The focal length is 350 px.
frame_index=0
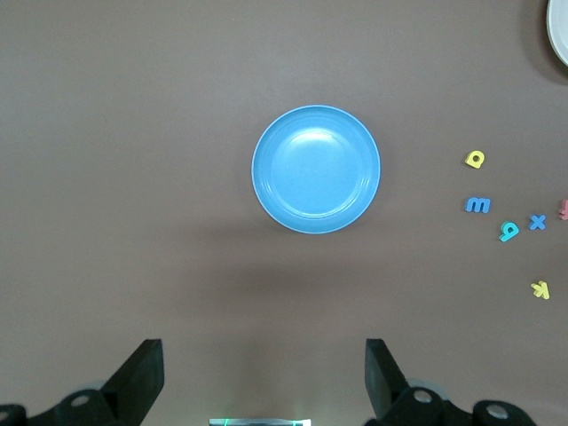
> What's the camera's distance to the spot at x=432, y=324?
60.2 centimetres.
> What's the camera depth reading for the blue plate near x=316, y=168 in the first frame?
54.1 centimetres.
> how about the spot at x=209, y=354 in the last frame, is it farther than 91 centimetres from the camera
No.
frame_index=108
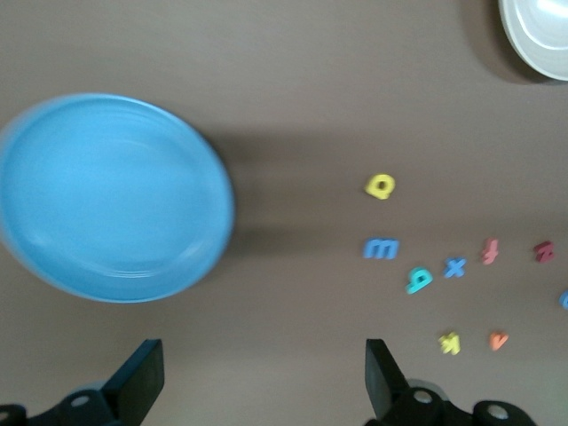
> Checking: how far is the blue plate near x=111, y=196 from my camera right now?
31.7 centimetres.
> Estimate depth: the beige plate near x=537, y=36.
32.6 centimetres.
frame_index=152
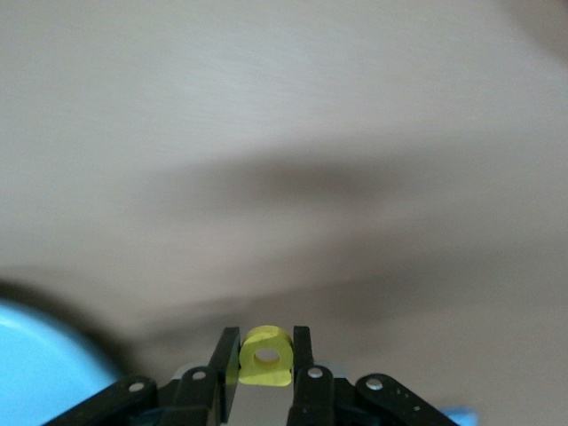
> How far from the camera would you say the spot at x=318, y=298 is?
19.1 centimetres.
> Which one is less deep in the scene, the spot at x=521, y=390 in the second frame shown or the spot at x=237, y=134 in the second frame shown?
The spot at x=237, y=134 in the second frame shown.
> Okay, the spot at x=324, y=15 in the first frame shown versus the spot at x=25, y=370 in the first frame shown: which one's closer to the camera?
The spot at x=324, y=15 in the first frame shown.
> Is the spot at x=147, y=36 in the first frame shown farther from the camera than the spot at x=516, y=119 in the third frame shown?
Yes.
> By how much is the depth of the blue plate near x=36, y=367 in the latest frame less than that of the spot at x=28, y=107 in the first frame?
34.5 centimetres.
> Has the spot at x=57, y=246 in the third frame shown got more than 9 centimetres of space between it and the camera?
Yes.
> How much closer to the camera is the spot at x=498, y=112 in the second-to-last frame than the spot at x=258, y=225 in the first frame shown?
20.7 centimetres.
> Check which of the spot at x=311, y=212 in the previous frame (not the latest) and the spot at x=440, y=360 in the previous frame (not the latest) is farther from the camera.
The spot at x=440, y=360 in the previous frame (not the latest).
